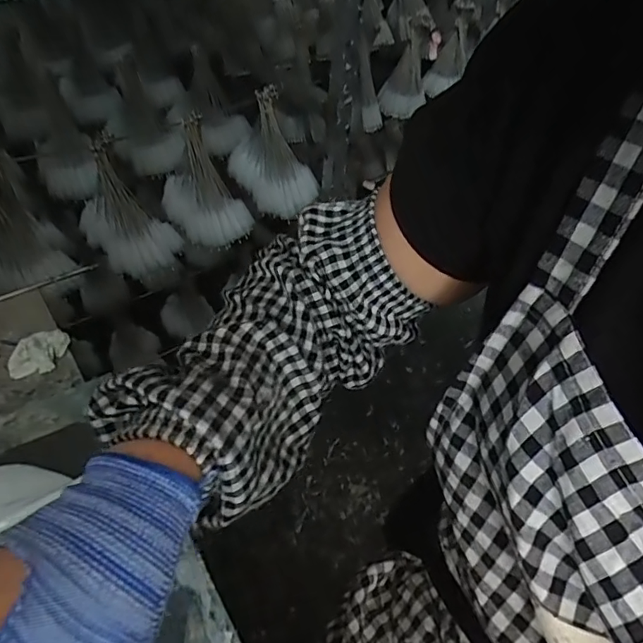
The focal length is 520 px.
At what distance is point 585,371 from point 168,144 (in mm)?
907

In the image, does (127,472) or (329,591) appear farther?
(329,591)

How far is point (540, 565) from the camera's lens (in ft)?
0.814

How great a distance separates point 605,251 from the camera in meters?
0.211

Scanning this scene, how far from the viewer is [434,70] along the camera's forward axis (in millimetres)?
1142

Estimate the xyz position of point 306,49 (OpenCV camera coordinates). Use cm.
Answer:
(-2.7, -48.0, 92.2)

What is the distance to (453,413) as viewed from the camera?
0.302 metres

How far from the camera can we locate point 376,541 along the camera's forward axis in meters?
1.105

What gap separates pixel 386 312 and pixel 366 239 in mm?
55

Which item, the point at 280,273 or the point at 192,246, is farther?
the point at 192,246

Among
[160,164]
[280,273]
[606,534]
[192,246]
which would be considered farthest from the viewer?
[160,164]

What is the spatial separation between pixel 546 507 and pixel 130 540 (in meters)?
0.181

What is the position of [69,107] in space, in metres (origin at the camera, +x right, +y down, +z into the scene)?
(-0.480, -0.408, 0.997)

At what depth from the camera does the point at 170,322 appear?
1.262 meters

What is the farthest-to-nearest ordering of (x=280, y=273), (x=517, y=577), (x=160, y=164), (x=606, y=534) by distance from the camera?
(x=160, y=164) > (x=280, y=273) > (x=517, y=577) > (x=606, y=534)

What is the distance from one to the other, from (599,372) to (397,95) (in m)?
1.042

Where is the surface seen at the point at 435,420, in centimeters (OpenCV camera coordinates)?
(7.0, 6.1, 32.0)

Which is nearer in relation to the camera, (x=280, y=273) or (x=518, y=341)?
(x=518, y=341)

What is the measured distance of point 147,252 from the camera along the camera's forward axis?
817mm

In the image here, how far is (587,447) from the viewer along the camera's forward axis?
21.6cm

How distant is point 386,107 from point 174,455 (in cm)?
105.3

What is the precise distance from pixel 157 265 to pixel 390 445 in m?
0.716

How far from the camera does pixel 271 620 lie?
3.218ft
